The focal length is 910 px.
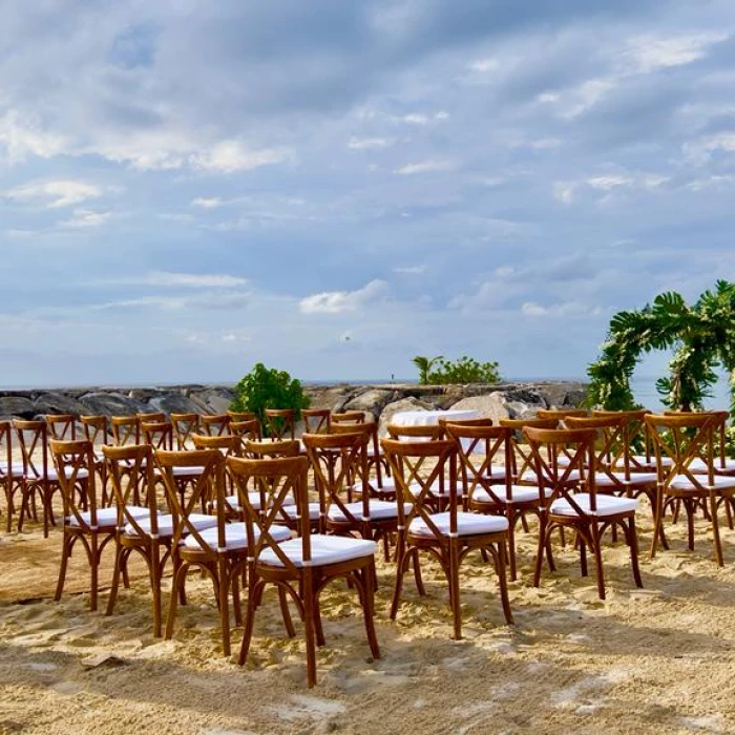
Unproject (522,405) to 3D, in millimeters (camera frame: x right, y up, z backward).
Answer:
(1976, -489, -11562)

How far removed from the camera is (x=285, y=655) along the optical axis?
3773 millimetres

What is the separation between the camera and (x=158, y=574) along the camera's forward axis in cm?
414

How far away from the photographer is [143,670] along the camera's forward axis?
363 centimetres

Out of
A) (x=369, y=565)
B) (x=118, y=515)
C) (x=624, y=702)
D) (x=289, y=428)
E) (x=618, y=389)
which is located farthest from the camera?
(x=289, y=428)

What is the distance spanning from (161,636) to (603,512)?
2.25 m

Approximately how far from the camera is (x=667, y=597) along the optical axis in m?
4.52

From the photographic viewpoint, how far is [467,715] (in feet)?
10.1

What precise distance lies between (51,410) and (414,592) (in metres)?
8.73

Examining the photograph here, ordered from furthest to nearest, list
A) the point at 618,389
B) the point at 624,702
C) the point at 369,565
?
the point at 618,389
the point at 369,565
the point at 624,702

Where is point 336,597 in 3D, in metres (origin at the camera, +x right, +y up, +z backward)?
(-0.16, -1.18, -4.63)

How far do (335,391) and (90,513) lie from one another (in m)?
8.30

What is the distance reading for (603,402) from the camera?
29.1 ft

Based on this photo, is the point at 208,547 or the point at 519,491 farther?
the point at 519,491

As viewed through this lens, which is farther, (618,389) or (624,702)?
(618,389)

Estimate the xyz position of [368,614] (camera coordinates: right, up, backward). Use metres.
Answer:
(0.00, -1.01, -3.69)

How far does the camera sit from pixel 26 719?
3174 mm

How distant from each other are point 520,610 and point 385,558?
1.27 metres

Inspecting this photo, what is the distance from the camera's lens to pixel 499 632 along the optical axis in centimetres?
399

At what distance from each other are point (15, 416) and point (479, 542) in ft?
30.6

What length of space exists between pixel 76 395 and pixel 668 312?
8034 mm

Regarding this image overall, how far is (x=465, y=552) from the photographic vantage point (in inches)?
160
